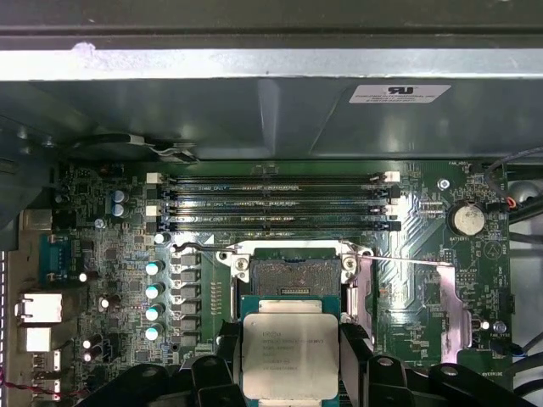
please estimate depth for pixel 401,348
Use meters. Leave out the unit. 0.221
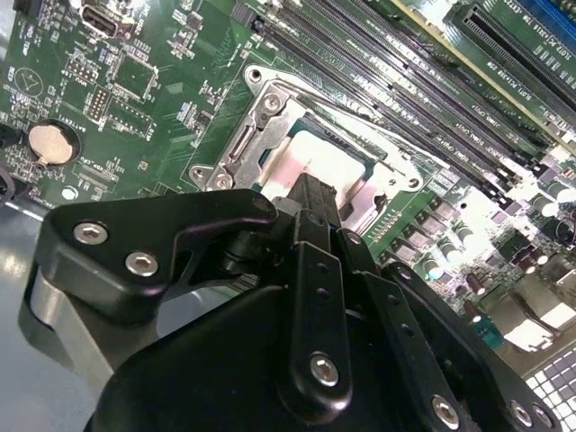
please estimate depth for pixel 391,145
Use meters. Leave out the unit. 0.173
